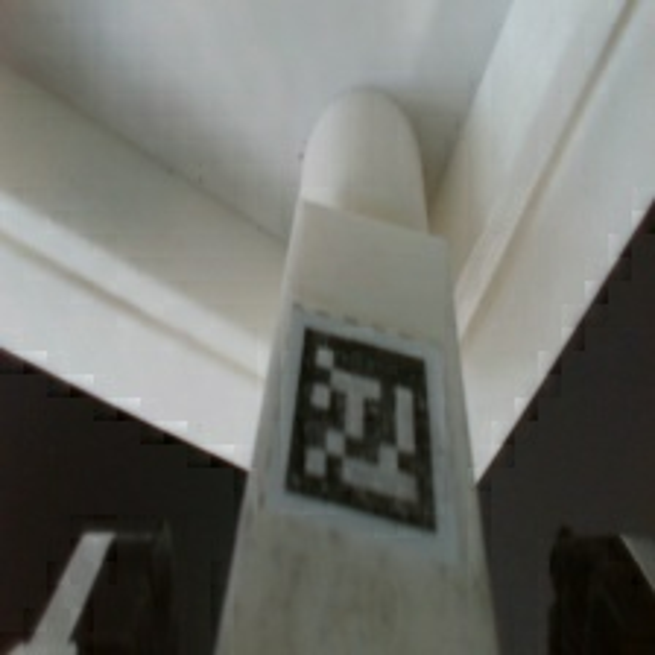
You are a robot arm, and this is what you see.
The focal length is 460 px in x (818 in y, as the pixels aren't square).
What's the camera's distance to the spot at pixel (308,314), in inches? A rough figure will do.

Roughly 3 inches.

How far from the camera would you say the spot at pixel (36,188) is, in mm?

The depth is 103 millimeters.

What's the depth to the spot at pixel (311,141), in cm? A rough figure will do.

About 12 centimeters.

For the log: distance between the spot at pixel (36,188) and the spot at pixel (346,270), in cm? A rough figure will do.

roughly 7 centimeters

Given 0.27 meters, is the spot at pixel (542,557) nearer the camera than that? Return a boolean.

True

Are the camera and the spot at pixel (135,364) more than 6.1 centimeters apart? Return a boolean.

True

